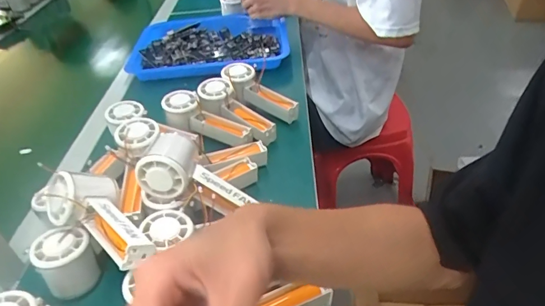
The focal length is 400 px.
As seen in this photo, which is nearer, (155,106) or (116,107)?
(116,107)

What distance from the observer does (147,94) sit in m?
0.826

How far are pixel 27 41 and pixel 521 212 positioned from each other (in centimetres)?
123.9

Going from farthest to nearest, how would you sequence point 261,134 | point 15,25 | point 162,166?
point 15,25 > point 261,134 > point 162,166

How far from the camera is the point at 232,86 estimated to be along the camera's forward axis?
25.60 inches

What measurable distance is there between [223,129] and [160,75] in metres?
0.254

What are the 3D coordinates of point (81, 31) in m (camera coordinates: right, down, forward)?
(-0.602, -0.384, 1.271)

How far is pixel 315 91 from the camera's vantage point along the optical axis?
3.244 feet

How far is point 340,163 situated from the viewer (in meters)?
1.092

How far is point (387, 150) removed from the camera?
3.620 ft

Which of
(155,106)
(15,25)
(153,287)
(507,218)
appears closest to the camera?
(153,287)

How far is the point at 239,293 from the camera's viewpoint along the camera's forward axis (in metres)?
0.197

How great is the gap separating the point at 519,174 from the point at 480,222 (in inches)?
1.83

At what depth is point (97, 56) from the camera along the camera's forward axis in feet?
4.327

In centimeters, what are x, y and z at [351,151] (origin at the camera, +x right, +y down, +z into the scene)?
(21.2, -0.5, 108.3)

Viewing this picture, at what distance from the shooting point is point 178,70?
78.7cm

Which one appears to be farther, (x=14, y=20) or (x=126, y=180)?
(x=14, y=20)

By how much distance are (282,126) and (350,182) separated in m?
0.930

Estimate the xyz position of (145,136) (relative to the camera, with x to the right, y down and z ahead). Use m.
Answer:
(-0.165, -0.022, 0.524)

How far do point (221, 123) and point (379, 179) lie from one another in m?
1.090

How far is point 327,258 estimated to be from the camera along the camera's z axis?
1.036 feet

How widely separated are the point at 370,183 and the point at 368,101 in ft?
2.253

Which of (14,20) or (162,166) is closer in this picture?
(162,166)
